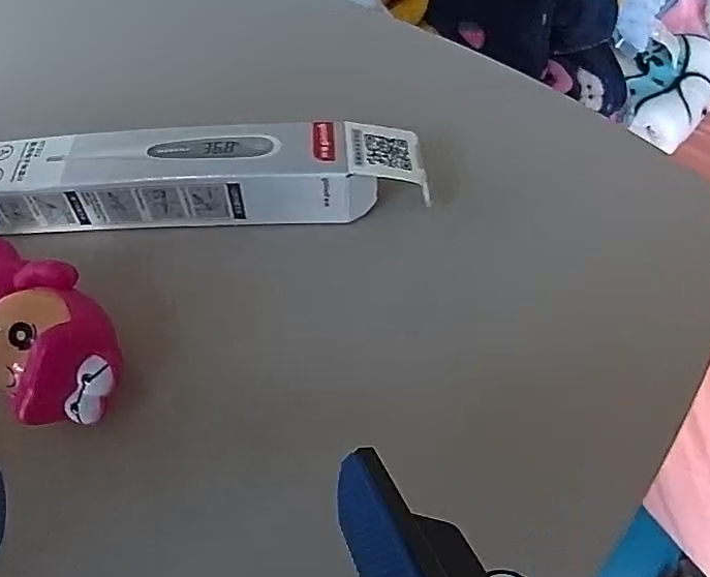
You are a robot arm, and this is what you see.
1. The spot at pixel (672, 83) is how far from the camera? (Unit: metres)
0.627 metres.
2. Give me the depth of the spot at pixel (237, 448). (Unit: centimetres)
17.0 centimetres.
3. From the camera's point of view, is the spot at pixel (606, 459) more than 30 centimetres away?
No.
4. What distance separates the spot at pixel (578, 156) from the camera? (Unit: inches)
9.6 inches.
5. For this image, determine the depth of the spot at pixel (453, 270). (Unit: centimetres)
20.8 centimetres.
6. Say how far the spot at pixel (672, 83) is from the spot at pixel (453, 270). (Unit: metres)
0.581 metres.
